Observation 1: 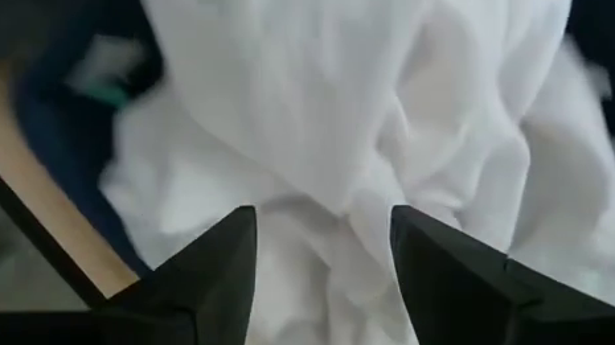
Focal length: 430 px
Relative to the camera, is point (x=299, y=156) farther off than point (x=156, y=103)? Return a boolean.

False

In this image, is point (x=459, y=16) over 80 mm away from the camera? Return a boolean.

True

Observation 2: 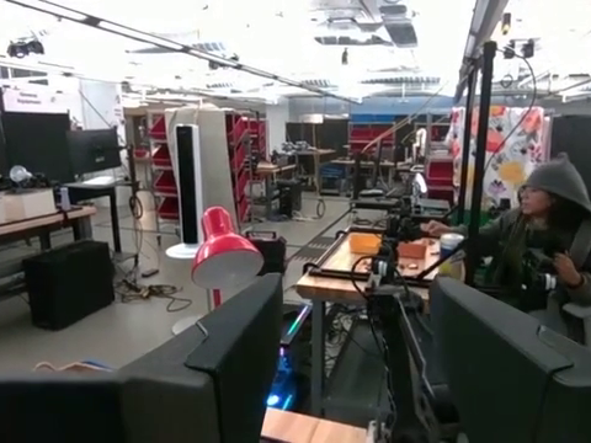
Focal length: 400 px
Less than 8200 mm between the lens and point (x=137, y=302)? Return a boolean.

True

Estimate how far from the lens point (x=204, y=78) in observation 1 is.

Approximately 159 mm.

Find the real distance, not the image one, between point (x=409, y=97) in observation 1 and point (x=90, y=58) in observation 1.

Approximately 168 mm.

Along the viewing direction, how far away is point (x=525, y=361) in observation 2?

Approximately 60 mm.

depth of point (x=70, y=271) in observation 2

Approximately 3393 mm.

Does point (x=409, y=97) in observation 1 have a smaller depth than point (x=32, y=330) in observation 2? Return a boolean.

True

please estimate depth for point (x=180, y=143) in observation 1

Approximately 185 mm.

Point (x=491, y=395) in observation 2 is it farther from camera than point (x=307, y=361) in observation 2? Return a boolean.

False

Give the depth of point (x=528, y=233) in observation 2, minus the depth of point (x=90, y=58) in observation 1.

1389 mm.

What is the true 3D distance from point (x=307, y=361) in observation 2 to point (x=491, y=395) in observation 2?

Approximately 2179 mm.

